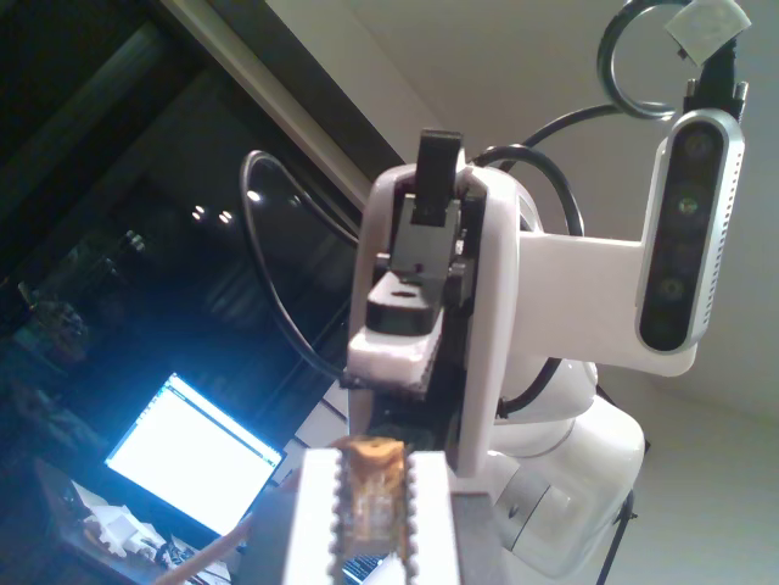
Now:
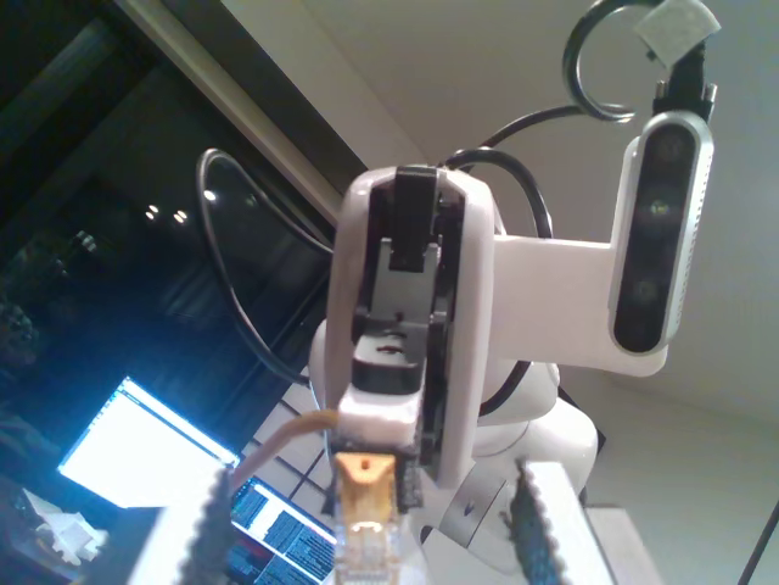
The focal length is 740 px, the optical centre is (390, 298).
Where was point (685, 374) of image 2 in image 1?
[734, 381]
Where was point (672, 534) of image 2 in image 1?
[718, 543]
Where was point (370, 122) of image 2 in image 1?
[413, 123]
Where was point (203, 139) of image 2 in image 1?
[248, 141]
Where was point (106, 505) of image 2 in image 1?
[151, 498]
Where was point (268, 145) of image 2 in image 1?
[312, 147]
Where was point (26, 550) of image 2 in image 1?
[74, 540]
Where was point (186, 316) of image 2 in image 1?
[231, 315]
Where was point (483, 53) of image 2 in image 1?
[528, 53]
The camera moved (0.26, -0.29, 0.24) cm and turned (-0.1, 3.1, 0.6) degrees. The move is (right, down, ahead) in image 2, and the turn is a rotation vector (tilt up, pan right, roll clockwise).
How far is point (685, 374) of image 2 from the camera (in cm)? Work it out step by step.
Match in image 1: (734, 381)
Lens distortion: small
Without the rotation = (734, 381) rotated by (0.1, -3.1, -0.6) degrees = (687, 374)
Shift in x = 687 − 685 = 2 px, too small to triangulate
Depth ≈ 295.0 cm
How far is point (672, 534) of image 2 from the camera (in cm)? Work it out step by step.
Match in image 1: (718, 543)
Lens distortion: small
Without the rotation = (718, 543) rotated by (0.1, -3.1, -0.6) degrees = (673, 533)
Shift in x = 673 − 672 = 1 px, too small to triangulate
Depth ≈ 279.2 cm
